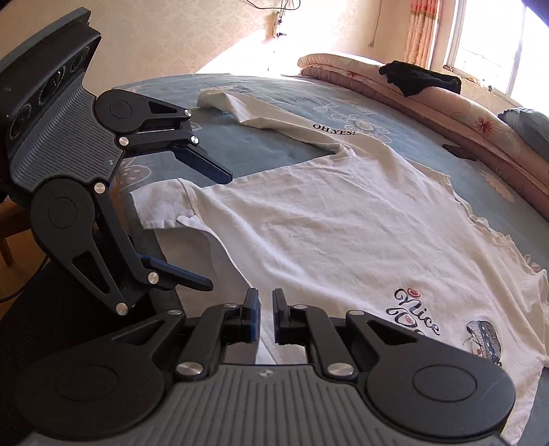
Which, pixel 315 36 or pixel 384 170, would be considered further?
pixel 315 36

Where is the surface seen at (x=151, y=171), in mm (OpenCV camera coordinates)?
(-165, -92, 334)

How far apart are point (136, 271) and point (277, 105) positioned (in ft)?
1.987

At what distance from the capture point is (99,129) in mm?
135

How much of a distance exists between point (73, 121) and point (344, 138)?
1.534ft

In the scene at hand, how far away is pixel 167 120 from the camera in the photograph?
0.586 feet

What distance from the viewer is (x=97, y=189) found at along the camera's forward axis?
12.8cm

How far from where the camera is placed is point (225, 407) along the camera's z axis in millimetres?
45

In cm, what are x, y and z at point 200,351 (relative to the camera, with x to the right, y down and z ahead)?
(-1.8, 3.2, 6.4)

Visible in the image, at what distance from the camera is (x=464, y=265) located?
0.846ft

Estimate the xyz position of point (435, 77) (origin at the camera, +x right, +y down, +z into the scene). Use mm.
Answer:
(733, -684, 759)

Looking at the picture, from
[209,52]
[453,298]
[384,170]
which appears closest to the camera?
[453,298]

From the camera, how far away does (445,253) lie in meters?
0.271

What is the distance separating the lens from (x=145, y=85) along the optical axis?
2.450 ft

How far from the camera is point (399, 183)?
0.373 metres

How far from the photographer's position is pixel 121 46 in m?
1.003

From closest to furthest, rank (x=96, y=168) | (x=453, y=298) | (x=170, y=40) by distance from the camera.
(x=96, y=168), (x=453, y=298), (x=170, y=40)

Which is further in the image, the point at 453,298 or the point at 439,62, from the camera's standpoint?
the point at 439,62

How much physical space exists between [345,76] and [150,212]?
1.219 m

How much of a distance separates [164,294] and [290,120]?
0.440 m

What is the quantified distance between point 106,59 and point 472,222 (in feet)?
5.808

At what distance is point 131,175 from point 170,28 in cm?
144.5

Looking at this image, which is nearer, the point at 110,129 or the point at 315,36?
the point at 110,129
